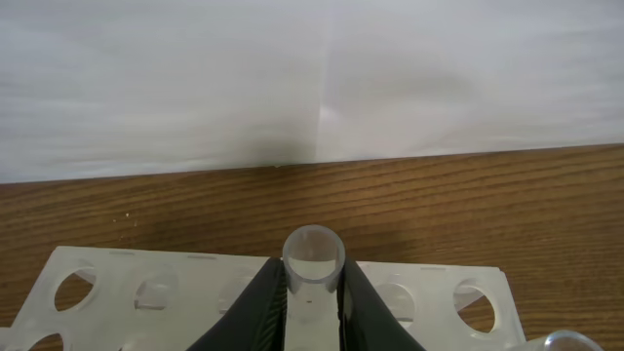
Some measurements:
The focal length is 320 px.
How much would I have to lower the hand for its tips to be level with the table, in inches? About 4.6 inches.
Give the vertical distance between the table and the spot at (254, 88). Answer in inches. About 3.1 inches.
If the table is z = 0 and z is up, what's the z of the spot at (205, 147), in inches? About 1.1 inches.
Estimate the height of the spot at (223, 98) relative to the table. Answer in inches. About 2.9 inches.
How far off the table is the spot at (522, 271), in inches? About 0.0 inches.
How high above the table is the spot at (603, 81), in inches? About 2.8 inches.
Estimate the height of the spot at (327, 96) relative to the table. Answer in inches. About 2.8 inches.
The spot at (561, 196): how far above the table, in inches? About 0.0 inches.
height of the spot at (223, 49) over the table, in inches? About 4.2 inches.
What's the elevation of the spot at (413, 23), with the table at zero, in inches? About 4.7 inches.
